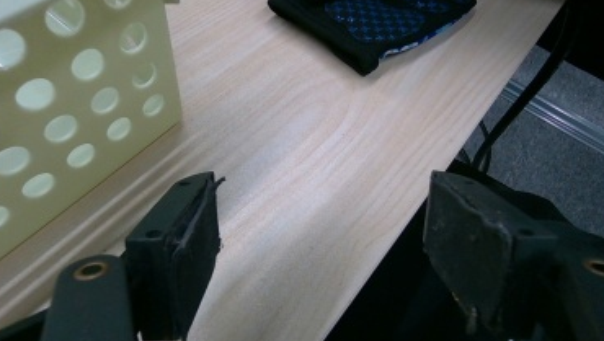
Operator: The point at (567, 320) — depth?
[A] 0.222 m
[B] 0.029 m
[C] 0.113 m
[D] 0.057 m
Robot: D
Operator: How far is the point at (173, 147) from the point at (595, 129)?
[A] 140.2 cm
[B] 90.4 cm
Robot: A
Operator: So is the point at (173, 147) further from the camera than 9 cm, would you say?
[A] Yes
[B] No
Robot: A
